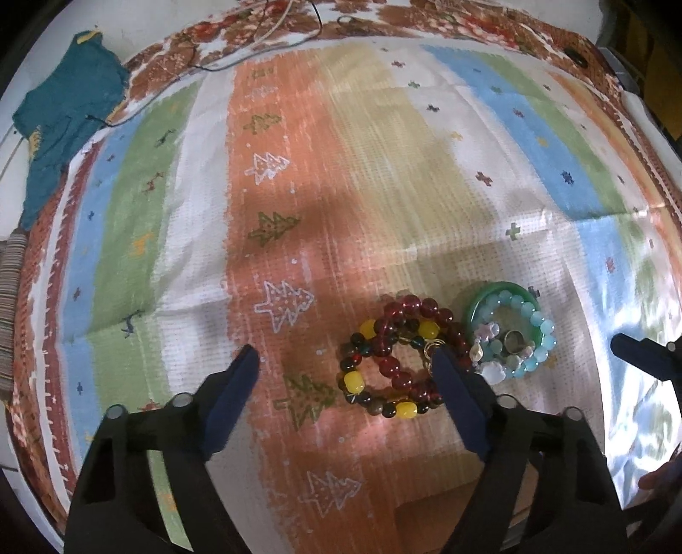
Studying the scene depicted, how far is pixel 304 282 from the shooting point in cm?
18.2

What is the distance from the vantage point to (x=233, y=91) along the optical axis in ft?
0.855

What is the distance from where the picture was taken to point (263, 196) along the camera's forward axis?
0.206m

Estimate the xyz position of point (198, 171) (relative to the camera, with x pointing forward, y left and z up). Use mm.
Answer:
(219, 149, 111)

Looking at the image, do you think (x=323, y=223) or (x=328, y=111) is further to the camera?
(x=328, y=111)

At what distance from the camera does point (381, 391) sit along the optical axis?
159 mm

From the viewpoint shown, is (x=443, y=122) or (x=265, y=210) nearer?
(x=265, y=210)

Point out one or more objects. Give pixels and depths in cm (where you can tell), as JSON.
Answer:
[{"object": "red-and-yellow bead bracelets", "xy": [393, 362]}, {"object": "striped cloth", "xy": [384, 192], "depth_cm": 20.3}]

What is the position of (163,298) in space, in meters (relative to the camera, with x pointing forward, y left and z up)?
(0.176, 0.148, -0.014)

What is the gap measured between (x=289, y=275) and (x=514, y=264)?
6.88 inches

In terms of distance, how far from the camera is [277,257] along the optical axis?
0.611 ft

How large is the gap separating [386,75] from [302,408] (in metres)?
0.374

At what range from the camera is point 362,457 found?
0.469ft

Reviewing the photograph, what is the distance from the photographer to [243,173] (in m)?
0.215

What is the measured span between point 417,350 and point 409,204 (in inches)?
4.38

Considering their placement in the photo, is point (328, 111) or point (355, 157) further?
point (328, 111)

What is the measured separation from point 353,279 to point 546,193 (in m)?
0.218

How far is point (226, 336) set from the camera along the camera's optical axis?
0.550ft
